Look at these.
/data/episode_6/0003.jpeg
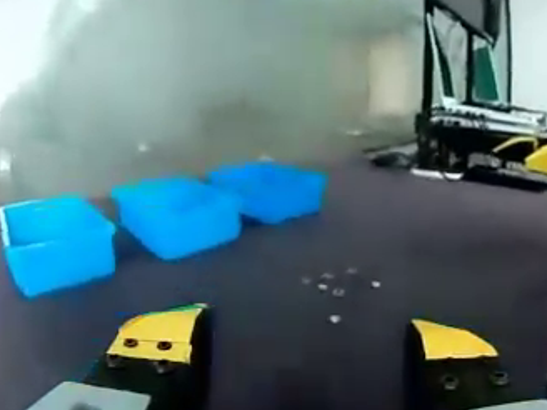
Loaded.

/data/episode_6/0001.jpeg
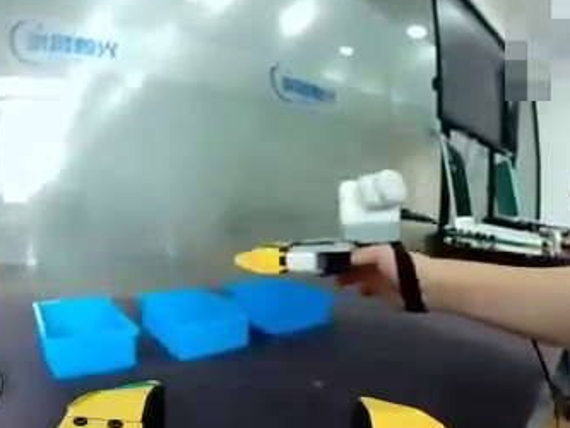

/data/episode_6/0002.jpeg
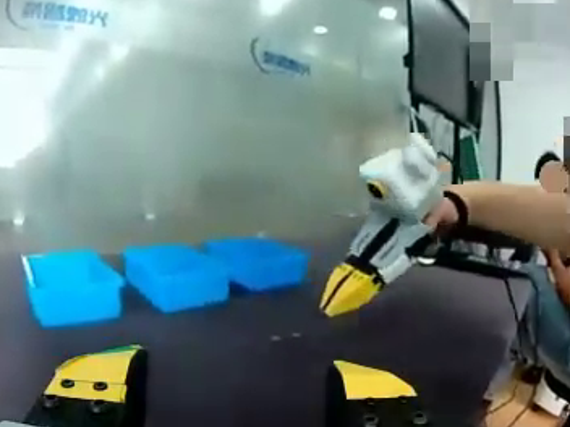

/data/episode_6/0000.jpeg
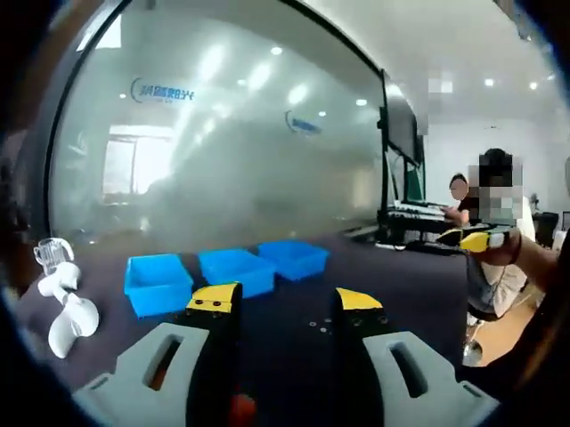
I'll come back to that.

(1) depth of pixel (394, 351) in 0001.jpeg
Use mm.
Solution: Approximately 519 millimeters.
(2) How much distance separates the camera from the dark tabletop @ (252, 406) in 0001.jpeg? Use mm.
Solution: Approximately 356 millimeters.
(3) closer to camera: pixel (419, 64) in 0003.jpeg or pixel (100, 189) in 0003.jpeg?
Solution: Pixel (100, 189) in 0003.jpeg.
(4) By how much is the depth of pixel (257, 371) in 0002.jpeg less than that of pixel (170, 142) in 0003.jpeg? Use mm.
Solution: 382 millimeters.
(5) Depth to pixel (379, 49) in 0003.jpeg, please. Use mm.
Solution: Approximately 1163 millimeters.
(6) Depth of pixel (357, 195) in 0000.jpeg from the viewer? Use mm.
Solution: Approximately 1212 millimeters.
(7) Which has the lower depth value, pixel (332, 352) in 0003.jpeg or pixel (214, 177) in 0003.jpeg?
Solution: Pixel (332, 352) in 0003.jpeg.
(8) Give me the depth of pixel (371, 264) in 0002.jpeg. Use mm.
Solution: Approximately 363 millimeters.
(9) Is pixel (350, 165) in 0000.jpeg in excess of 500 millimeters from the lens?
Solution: Yes.
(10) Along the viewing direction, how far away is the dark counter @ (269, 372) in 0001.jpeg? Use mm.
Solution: Approximately 448 millimeters.
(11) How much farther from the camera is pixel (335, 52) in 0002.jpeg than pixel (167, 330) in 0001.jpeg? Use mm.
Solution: 622 millimeters.
